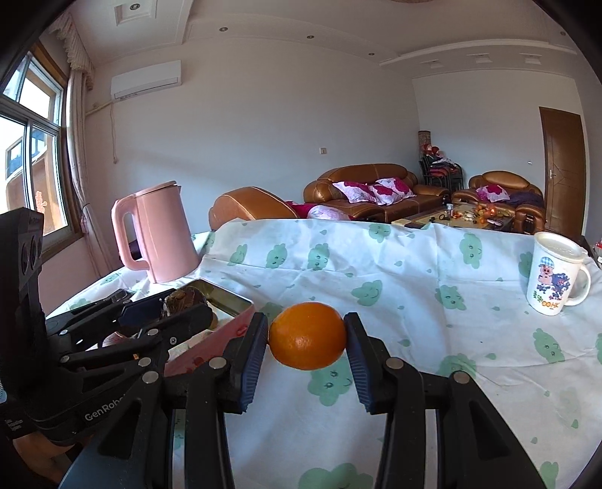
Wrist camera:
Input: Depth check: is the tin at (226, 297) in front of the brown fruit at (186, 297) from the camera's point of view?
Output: No
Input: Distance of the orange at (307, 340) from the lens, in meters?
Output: 0.101 metres
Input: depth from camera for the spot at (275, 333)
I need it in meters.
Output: 0.109 metres
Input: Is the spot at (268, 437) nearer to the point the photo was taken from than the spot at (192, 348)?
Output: Yes
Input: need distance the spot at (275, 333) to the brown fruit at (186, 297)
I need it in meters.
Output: 0.081 metres
